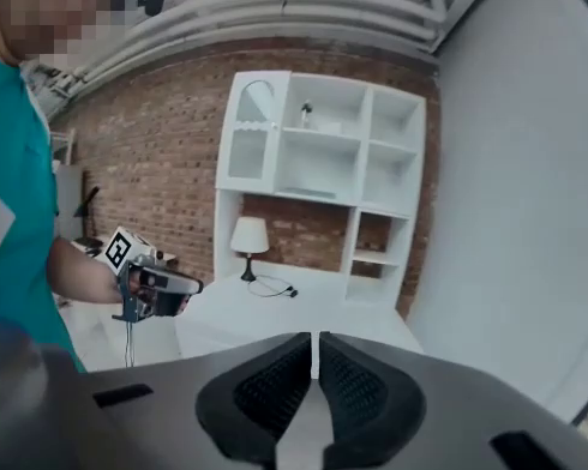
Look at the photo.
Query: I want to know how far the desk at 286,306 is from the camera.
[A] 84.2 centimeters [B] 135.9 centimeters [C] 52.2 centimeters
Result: [A] 84.2 centimeters
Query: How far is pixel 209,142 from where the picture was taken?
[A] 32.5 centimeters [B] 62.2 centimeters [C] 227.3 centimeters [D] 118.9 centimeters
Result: [D] 118.9 centimeters
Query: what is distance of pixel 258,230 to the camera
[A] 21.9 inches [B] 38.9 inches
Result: [B] 38.9 inches
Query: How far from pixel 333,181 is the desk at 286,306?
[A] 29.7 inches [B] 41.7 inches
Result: [A] 29.7 inches
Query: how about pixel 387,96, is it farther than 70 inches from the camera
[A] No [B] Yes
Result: [A] No
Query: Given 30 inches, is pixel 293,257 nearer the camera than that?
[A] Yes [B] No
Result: [B] No
